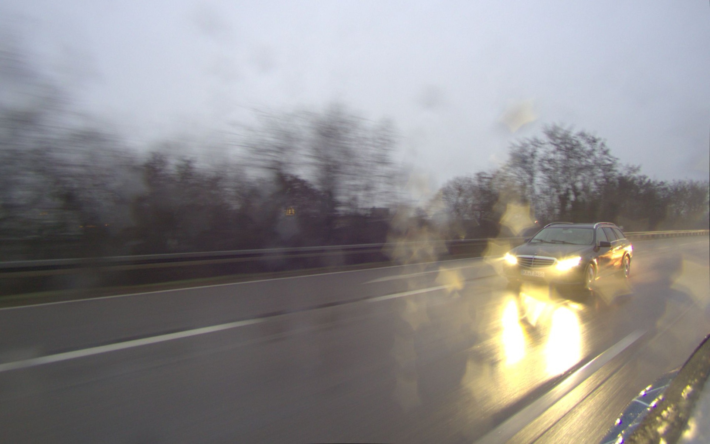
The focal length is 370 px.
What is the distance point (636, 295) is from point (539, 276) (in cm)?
181

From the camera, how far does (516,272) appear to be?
8.47 metres

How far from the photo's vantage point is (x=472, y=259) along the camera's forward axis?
14.0m

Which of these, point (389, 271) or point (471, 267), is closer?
point (389, 271)

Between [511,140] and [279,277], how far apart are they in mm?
29208

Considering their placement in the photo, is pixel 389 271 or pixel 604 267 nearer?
pixel 604 267

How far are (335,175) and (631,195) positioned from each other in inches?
1618

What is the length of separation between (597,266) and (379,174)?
11.1m

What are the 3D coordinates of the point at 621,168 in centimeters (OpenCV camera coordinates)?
(2568, -449, 3470)

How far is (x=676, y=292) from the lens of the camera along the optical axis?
25.4 feet

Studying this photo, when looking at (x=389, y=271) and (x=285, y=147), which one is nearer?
(x=389, y=271)

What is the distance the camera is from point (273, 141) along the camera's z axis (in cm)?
1369

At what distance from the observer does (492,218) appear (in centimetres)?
2668

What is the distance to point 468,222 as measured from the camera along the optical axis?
2541 centimetres

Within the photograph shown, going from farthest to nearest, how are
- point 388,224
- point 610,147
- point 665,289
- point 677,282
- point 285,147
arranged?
point 610,147, point 388,224, point 285,147, point 677,282, point 665,289

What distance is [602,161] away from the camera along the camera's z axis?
32.5 metres

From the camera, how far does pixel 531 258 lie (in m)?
8.51

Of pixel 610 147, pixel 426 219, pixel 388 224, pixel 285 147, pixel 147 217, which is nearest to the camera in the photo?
pixel 147 217

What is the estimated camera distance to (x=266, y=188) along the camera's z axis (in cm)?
1348

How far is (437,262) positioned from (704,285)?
277 inches

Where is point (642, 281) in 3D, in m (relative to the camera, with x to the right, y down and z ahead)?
(7.22, 1.52, 9.07)

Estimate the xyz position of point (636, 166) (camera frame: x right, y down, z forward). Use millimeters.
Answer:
(26843, -4624, 34435)

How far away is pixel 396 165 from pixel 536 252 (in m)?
9.28
